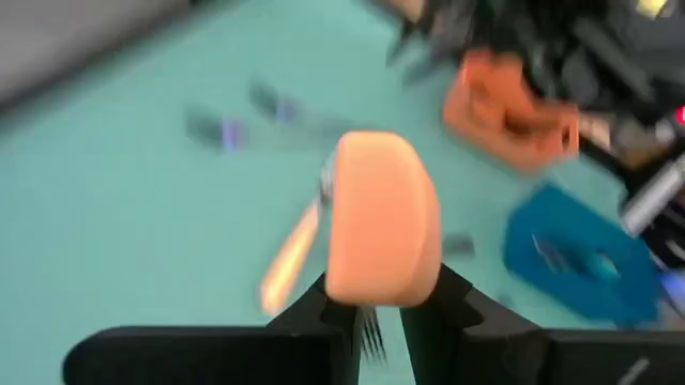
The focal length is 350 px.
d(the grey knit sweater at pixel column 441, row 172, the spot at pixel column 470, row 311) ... Not in frame.
